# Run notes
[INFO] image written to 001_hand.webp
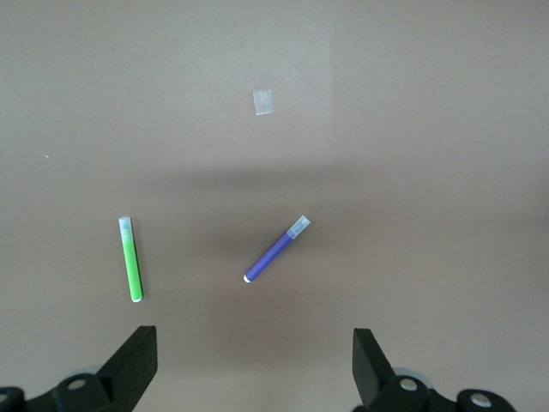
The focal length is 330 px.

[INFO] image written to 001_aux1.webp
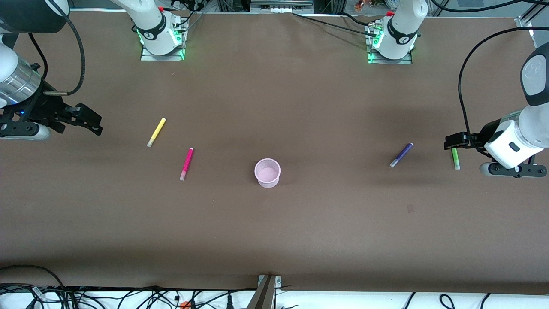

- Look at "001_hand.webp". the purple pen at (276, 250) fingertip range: 0.324 metres
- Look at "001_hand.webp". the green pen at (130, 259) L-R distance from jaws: 0.205 metres left
